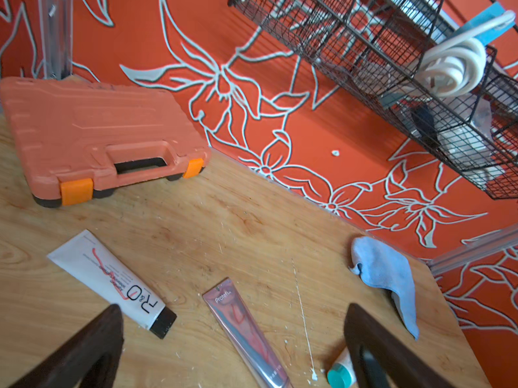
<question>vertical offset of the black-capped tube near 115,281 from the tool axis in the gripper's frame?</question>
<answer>You'd move 116 millimetres down.</answer>
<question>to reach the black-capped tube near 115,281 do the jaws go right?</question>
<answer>no</answer>
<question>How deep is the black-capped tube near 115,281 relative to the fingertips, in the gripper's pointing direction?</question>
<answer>Looks like 122 millimetres.</answer>
